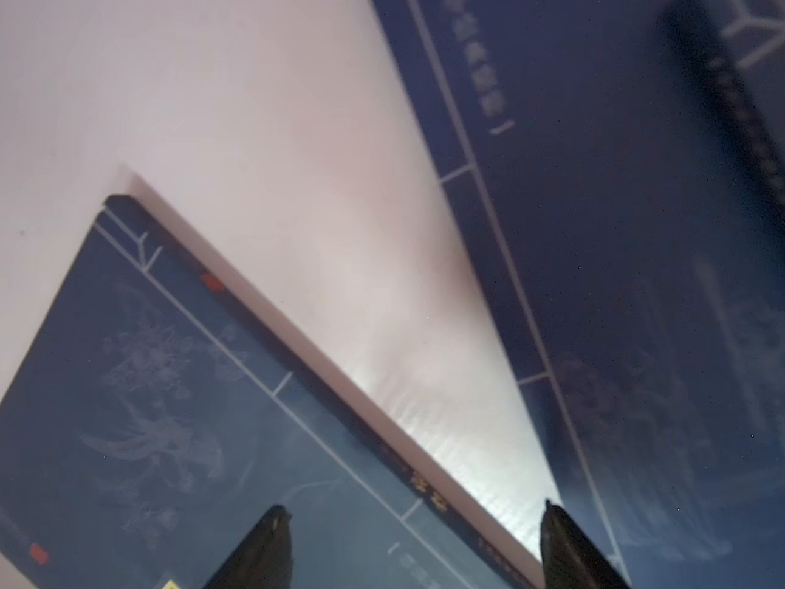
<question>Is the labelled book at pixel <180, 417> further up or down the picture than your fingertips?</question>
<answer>Up.</answer>
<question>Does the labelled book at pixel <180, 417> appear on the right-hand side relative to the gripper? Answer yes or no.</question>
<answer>no</answer>
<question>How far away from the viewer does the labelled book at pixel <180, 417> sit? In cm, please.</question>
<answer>12.9 centimetres.</answer>
